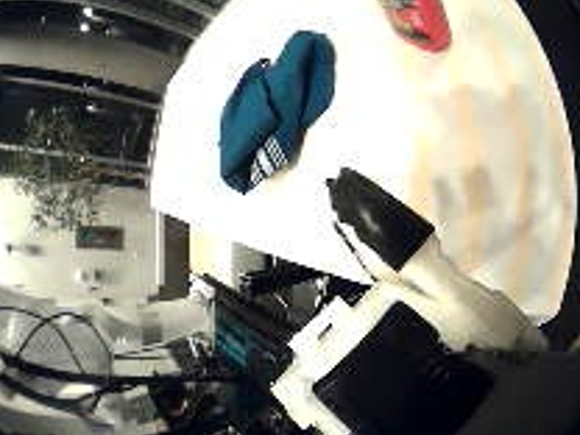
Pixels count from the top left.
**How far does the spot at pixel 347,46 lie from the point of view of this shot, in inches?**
Depth: 11.9 in.

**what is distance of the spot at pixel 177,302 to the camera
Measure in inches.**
Depth: 17.8 in.

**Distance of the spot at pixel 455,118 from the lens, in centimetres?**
Maybe 20.8 cm.

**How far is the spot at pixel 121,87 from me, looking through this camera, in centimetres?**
It's 241.4 cm away.

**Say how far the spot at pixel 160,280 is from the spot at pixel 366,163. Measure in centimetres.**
Somewhere around 382.8 cm.

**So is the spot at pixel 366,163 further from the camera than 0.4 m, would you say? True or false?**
False

